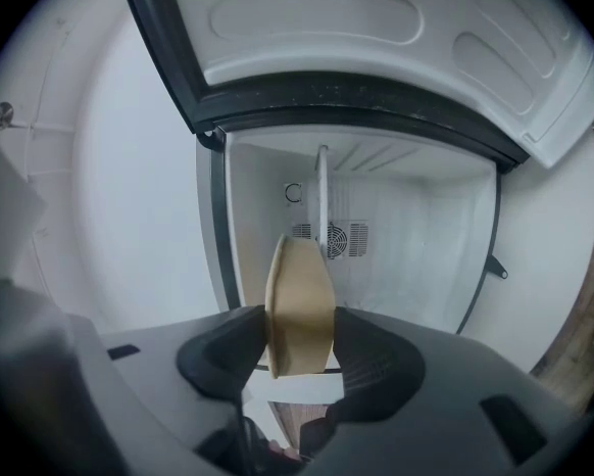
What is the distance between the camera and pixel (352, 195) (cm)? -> 34.7
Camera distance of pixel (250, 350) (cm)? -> 8.0
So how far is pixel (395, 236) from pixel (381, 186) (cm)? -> 13.5
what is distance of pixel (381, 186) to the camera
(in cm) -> 33.7
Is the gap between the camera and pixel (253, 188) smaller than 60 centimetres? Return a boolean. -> True
